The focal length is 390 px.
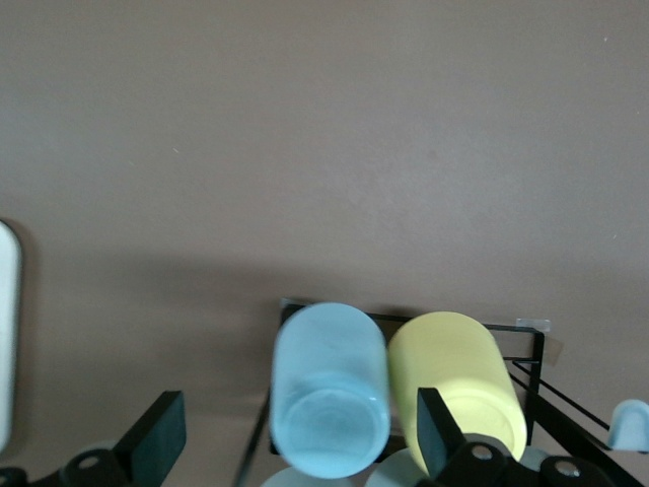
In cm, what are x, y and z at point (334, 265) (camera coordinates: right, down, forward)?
(0.6, 1.5, 34.4)

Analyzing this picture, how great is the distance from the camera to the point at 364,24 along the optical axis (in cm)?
33.0

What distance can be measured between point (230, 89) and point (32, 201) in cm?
19.7

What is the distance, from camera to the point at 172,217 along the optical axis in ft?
1.115

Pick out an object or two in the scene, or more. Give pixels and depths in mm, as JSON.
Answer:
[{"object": "blue cup", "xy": [332, 389], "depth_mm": 181}]

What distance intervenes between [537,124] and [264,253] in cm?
26.2

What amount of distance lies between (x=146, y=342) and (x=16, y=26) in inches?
11.30

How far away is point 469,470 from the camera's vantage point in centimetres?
9.7

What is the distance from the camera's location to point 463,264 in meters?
0.345

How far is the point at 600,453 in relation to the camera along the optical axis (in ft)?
0.829

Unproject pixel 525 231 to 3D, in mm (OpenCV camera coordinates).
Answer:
(174, -14, 344)

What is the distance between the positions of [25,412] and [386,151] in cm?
39.6

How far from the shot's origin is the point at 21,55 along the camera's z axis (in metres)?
0.329

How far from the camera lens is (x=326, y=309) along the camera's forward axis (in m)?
0.237

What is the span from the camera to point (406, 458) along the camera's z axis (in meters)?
0.231
